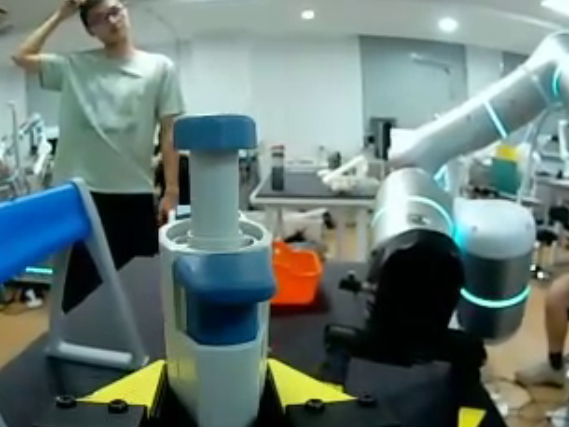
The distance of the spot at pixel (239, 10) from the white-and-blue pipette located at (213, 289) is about 4.76m.
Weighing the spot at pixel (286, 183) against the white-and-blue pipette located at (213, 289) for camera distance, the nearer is the white-and-blue pipette located at (213, 289).
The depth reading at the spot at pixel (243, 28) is 4.98m.
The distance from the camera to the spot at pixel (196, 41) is 5.22m.
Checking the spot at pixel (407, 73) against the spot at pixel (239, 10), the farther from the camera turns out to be the spot at pixel (407, 73).
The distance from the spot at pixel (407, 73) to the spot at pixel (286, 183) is 3.98m.
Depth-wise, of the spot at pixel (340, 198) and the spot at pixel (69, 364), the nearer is the spot at pixel (69, 364).
